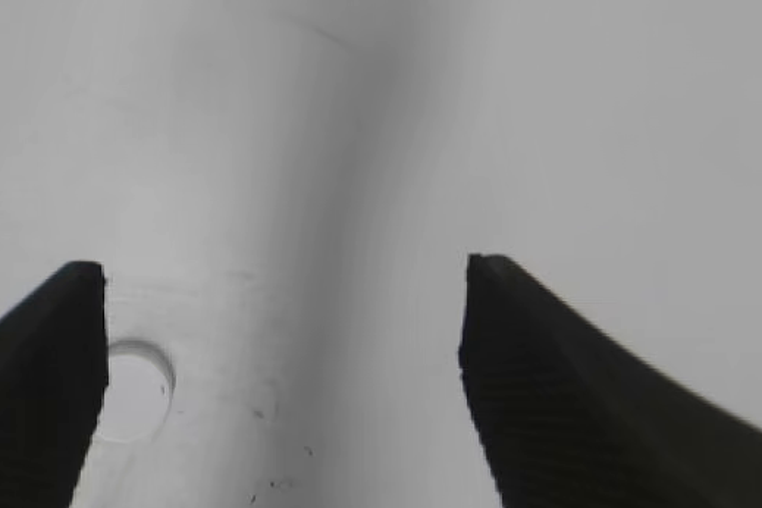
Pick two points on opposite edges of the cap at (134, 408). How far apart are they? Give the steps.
True span ≈ 4.5 cm
Edge pixels: (129, 444), (145, 343)
Apparent span = √((145 - 129)² + (444 - 343)²) = 102 px
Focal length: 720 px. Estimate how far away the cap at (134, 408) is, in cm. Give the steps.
Depth = focal length × true span / apparent span = 720 × 4.5 / 102 = 31.8 cm
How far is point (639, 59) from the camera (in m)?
0.328
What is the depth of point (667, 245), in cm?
33.4
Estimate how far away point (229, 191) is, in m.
0.315
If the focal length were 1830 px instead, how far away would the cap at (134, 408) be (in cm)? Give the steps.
Depth = focal length × true span / apparent span = 1830 × 4.5 / 102 = 80.7 cm
